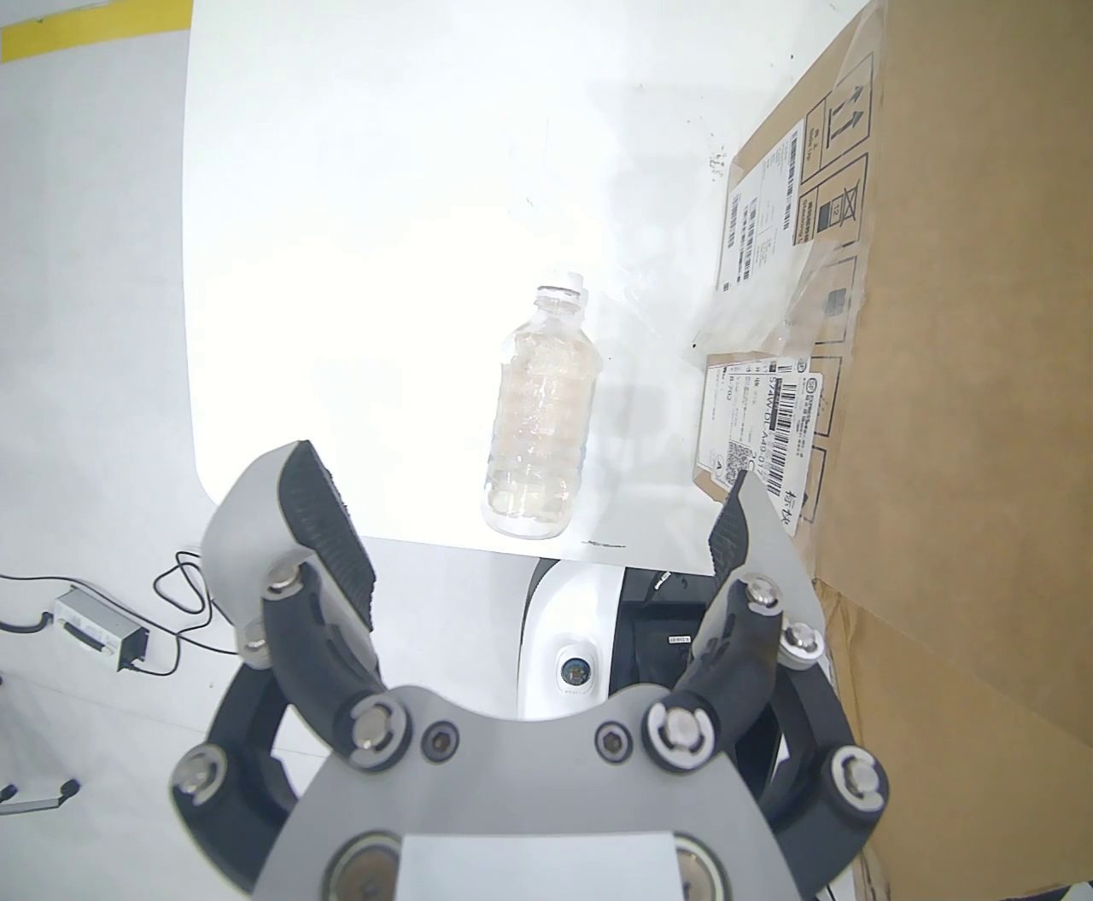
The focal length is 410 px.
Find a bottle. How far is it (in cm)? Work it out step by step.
Location: (552, 364)
Edge pixels: (498, 398), (590, 411)
Apparent size = sqrt((590 - 498)^2 + (411 - 398)^2) = 93 px
Actual size: about 6.4 cm
Depth = focal length * actual size / apparent size = 410 * 6.4 / 93 = 28.2 cm
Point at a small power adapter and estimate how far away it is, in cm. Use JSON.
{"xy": [104, 630], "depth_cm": 105.2}
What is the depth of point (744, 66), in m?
0.262
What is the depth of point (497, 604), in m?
1.051
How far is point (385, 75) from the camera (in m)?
0.276
